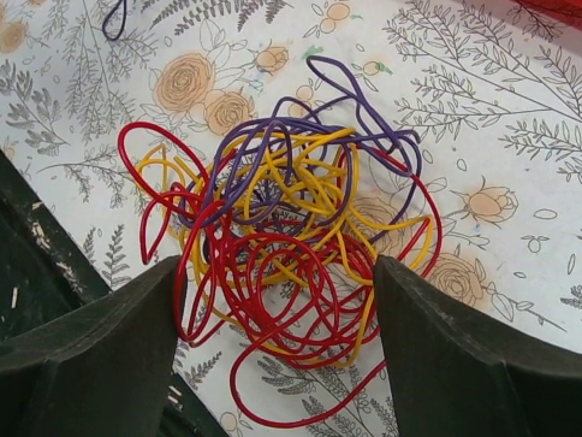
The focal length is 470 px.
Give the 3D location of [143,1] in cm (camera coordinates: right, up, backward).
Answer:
(-9.9, 14.6, -31.1)

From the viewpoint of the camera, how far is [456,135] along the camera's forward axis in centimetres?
21.6

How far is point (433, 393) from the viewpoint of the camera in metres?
0.09

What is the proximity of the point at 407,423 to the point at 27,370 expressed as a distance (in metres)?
0.09

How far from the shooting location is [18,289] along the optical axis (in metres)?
0.28

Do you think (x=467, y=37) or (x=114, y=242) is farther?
(x=114, y=242)

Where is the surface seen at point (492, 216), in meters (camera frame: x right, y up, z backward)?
(0.085, 0.001, -0.201)

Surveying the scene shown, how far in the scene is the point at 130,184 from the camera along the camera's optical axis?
272mm

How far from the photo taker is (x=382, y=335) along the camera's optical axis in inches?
5.44

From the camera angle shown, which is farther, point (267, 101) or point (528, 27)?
point (267, 101)

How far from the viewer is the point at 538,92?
0.685ft

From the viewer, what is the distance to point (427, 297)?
0.10 m

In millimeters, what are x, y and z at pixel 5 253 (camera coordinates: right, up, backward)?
(-184, -22, -299)

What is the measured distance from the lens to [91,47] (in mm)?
317

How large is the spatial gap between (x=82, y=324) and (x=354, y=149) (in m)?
0.14

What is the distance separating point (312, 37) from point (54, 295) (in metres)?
0.21

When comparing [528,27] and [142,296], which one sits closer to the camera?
[142,296]

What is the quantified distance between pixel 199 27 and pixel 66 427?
26.6 centimetres

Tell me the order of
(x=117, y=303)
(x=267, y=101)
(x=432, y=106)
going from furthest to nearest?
(x=267, y=101) > (x=432, y=106) > (x=117, y=303)

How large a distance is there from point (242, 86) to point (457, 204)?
0.440 feet

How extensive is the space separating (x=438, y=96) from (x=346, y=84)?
4.7 centimetres

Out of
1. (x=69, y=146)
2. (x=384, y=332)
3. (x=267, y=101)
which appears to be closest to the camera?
(x=384, y=332)

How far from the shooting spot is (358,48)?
0.25 m
